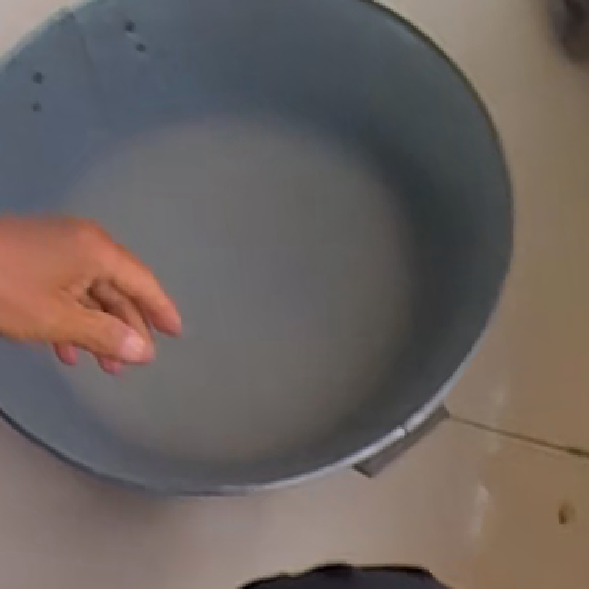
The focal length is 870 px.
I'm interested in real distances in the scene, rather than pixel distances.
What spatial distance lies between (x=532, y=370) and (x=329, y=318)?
51.4 cm

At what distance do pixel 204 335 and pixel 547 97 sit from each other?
52.1cm

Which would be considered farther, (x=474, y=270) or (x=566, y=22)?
(x=566, y=22)

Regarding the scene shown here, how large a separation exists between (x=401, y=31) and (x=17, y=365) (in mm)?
449

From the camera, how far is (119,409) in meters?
0.765

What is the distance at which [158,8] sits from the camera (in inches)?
32.14

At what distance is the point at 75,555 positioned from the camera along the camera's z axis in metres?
0.778

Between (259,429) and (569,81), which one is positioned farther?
(569,81)

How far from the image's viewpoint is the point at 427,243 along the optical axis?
77.5 cm

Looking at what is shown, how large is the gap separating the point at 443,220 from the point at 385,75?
15.3 centimetres

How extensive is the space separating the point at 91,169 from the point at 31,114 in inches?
3.02

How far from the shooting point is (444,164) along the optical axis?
0.800m

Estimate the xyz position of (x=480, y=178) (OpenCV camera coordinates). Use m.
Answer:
(0.161, -0.100, 0.781)

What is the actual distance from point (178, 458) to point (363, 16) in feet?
1.407

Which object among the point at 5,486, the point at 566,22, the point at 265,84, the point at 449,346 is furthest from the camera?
the point at 566,22

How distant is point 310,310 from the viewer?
822 mm

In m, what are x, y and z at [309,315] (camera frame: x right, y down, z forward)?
(0.013, 0.020, 0.818)

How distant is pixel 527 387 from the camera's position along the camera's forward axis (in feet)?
4.009

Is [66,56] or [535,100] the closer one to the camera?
[66,56]

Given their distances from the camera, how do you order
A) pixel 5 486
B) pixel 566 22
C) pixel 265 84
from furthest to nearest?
pixel 566 22
pixel 265 84
pixel 5 486

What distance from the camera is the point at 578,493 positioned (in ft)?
2.614

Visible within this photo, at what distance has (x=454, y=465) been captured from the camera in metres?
0.824

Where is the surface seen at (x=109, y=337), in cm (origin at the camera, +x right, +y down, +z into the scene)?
(-9.9, 2.3, 46.0)
